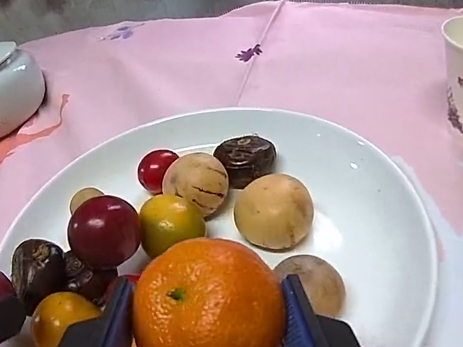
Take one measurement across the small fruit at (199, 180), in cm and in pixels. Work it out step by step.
Physical size ~ 3.8 cm
Endpoints: (172, 165), (225, 196)
Size in the image = sqrt((225 - 172)**2 + (196 - 165)**2) = 61 px
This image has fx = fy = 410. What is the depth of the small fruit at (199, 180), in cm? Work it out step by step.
Depth = focal length * physical size / size in the image = 410 * 3.8 / 61 = 25.5 cm
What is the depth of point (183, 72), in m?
0.410
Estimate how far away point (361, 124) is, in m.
0.302
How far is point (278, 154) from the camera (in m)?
0.282
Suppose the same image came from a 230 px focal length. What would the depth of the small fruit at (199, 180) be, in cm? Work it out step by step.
Depth = focal length * physical size / size in the image = 230 * 3.8 / 61 = 14.3 cm
